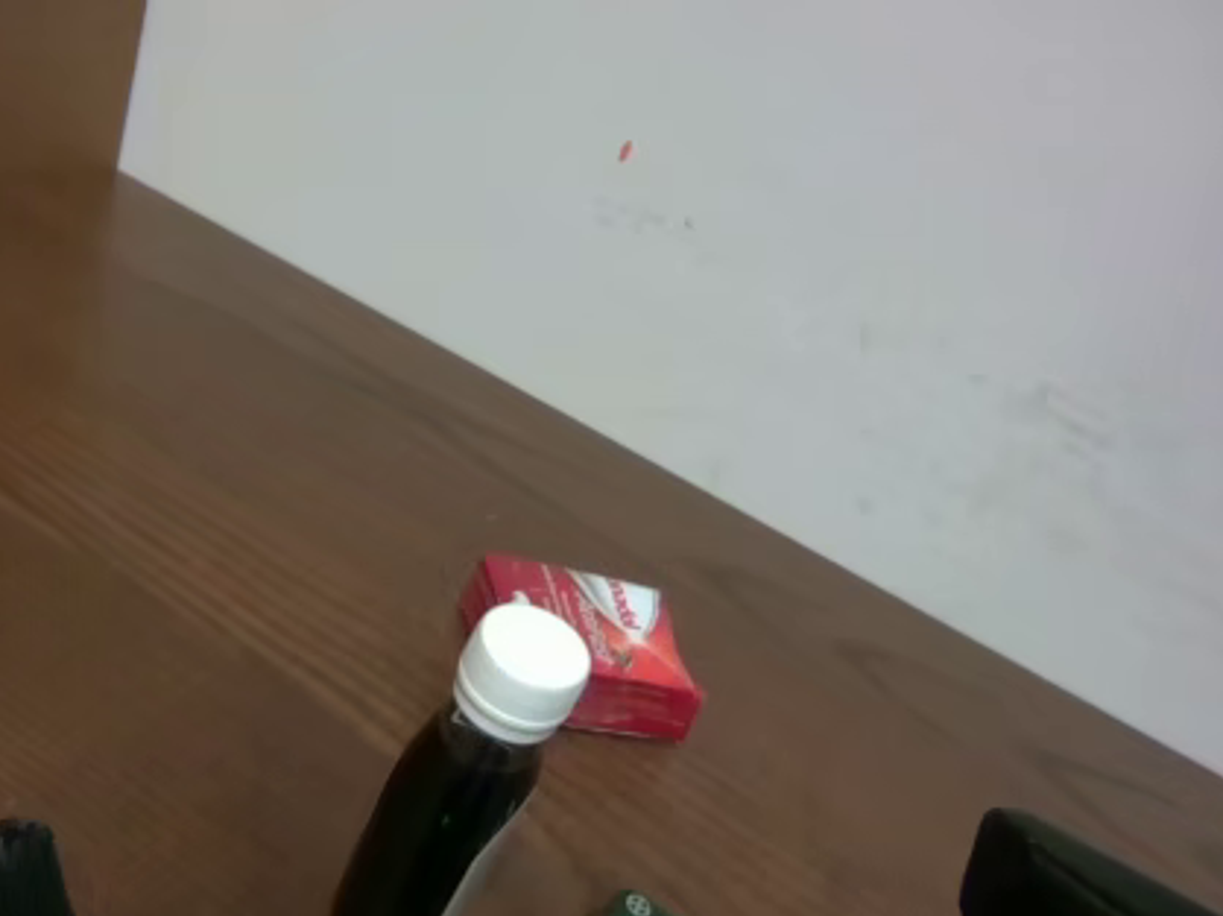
Query: What is the distance between the red box near (645, 697) and the white cap near (522, 677), measured point to point? In inches, please. No need to be exact.
Result: 7 inches
Query: depth from camera for the red box
In inches, please. No need to be exact.
Result: 15 inches
Query: I need the width of the white cap. In inches, please. No need to be exact.
Result: 1 inch
Query: What's the distance to the dark bottle from the camera position? In inches, please. No need to be exact.
Result: 9 inches
Query: the depth at the white cap? In inches, please. No need to be exact.
Result: 9 inches
